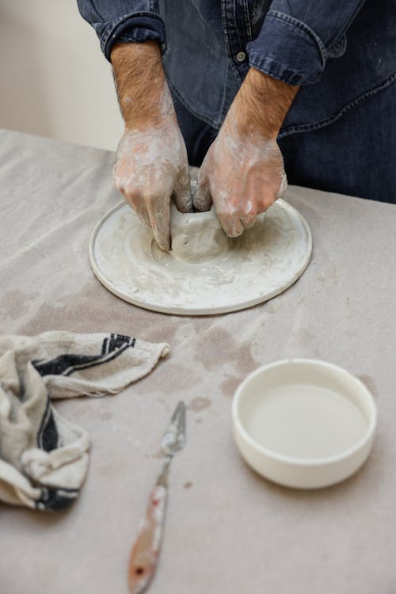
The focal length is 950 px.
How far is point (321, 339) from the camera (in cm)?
116.3
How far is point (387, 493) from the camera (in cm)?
99.3
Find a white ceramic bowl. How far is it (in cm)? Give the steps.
Pixel: (303, 422)
Opposite edges: (232, 409), (373, 435)
Size in pixels = sqrt((373 - 232)**2 + (435 - 409)**2) = 143 px
Real size ~ 15.3 cm
Distance = focal length * real size / size in pixels = 950 * 15.3 / 143 = 101.6 cm
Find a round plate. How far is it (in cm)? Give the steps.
Pixel: (200, 279)
Opposite edges: (93, 268), (308, 260)
Size in pixels = sqrt((308 - 93)**2 + (268 - 260)**2) = 215 px
Real size ~ 29.2 cm
Distance = focal length * real size / size in pixels = 950 * 29.2 / 215 = 129.0 cm
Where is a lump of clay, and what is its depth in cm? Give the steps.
Pixel: (196, 235)
Opposite edges: (170, 223), (226, 249)
Size in pixels = sqrt((226 - 170)**2 + (249 - 223)**2) = 62 px
Real size ~ 8.4 cm
Distance = focal length * real size / size in pixels = 950 * 8.4 / 62 = 128.7 cm
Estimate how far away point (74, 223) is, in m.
1.389
